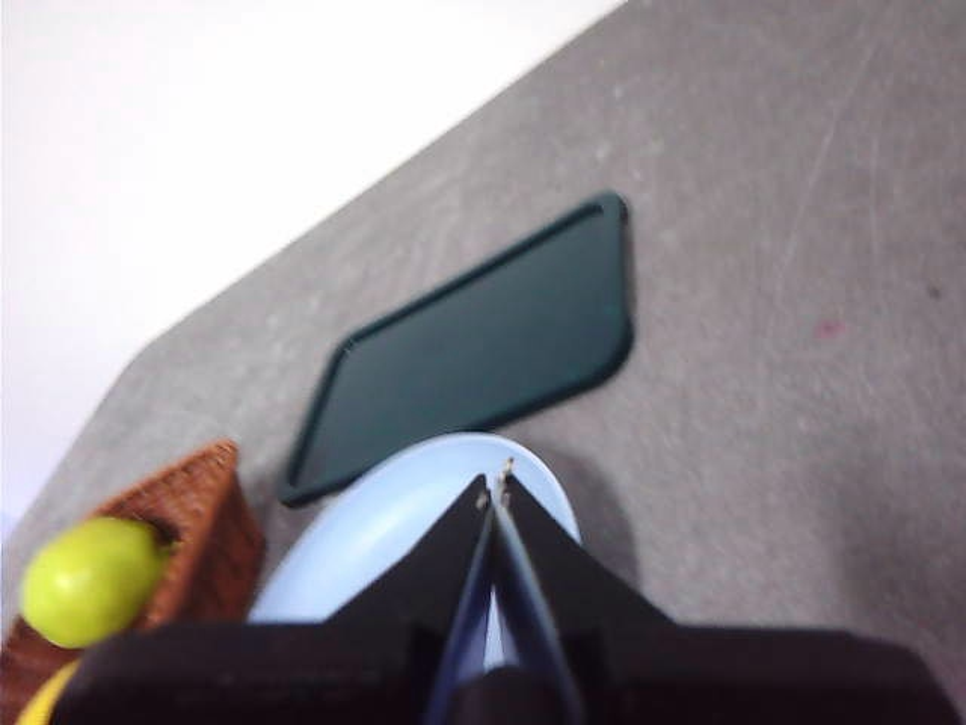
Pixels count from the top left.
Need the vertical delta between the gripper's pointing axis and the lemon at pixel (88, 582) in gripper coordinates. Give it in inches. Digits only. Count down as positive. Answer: +7.8
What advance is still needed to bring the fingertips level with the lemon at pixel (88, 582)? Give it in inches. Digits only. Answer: 9.0
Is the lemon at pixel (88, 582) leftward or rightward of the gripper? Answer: left
